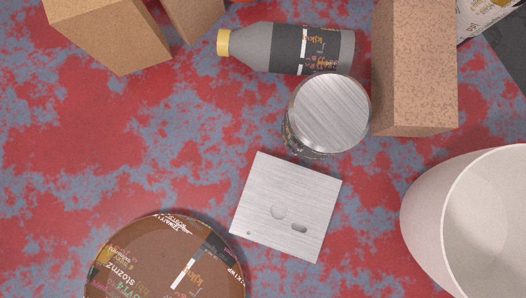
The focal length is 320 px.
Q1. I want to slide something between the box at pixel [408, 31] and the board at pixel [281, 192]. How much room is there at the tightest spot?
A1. roughly 6.6 centimeters

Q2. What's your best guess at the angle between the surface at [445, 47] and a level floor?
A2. roughly 0 degrees

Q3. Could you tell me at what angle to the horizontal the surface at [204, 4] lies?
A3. roughly 90 degrees

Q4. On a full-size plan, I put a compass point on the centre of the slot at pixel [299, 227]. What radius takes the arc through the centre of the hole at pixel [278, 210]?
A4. roughly 2.9 centimeters

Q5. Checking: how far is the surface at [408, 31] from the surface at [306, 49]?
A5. roughly 10.4 centimeters

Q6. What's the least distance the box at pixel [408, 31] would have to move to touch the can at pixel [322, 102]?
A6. roughly 3.4 centimeters

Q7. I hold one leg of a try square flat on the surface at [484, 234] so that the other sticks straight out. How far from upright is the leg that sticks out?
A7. roughly 0 degrees

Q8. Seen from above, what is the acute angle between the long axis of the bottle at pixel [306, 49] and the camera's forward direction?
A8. roughly 85 degrees

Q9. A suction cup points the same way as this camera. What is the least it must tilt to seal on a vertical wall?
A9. roughly 84 degrees

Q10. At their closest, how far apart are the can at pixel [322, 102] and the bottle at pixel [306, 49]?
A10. roughly 2.1 centimeters

